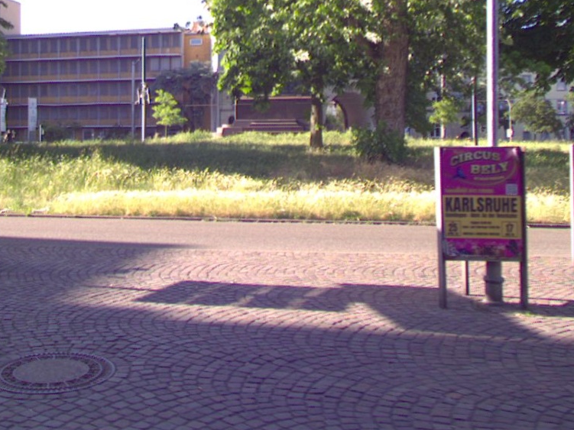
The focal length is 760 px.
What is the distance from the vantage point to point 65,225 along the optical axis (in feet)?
46.4

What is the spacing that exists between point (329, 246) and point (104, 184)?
33.6 feet

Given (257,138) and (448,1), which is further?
(257,138)

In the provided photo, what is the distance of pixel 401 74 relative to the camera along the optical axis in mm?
20896

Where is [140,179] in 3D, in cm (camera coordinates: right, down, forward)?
(-391, -88, 2003)

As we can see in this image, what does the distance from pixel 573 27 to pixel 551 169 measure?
8899mm

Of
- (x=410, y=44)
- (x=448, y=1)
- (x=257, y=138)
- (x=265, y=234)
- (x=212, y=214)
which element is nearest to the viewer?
(x=265, y=234)

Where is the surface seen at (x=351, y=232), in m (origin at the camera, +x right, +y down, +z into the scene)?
(1.03, 0.26, 13.31)

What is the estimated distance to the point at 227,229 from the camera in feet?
45.2

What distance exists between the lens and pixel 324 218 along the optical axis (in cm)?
1444

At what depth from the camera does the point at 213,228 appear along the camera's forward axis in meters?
13.8

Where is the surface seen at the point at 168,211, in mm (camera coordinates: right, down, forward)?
(-2310, -49, 14774)

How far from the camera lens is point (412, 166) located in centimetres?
2098

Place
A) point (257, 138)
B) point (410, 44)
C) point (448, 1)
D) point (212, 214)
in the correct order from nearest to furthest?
1. point (212, 214)
2. point (448, 1)
3. point (410, 44)
4. point (257, 138)

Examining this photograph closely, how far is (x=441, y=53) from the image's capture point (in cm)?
2241

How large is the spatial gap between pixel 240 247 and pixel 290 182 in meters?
8.71

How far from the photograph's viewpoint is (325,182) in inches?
794

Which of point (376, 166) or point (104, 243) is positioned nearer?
point (104, 243)

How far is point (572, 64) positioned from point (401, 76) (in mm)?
10531

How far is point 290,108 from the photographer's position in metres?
46.6

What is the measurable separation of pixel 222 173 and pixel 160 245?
1118 centimetres

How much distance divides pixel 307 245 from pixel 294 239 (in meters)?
0.74

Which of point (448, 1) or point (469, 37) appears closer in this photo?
point (448, 1)
